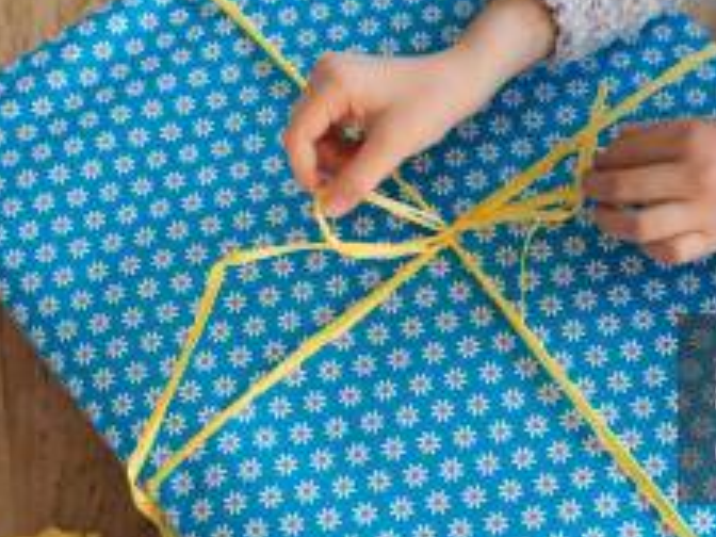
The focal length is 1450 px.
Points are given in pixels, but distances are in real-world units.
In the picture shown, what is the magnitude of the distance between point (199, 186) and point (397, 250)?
0.10 metres

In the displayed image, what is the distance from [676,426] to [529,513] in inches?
2.8

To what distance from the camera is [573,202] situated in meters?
0.64

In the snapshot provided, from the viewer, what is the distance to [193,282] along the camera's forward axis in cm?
65

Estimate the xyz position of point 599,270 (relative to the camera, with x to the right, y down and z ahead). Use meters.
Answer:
(0.11, 0.00, 0.63)

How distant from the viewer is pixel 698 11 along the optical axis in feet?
2.59

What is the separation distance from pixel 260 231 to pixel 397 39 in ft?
0.39

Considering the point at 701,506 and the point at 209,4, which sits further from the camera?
the point at 209,4

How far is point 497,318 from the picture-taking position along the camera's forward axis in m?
0.62

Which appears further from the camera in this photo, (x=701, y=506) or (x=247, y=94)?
(x=247, y=94)

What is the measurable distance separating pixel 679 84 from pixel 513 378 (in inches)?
6.7

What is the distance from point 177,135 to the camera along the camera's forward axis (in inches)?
26.7

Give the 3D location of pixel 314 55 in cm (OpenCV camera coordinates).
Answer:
(-2, -10, 69)

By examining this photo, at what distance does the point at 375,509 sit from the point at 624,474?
0.10m

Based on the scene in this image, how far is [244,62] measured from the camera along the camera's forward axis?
0.69 m

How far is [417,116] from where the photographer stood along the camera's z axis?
2.11ft

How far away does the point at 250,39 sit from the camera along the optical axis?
27.4 inches

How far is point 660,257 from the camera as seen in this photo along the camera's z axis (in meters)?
0.61

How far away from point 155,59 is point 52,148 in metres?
0.06

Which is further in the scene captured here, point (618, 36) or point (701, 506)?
point (618, 36)

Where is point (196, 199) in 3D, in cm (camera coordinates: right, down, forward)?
(-7, -3, 67)
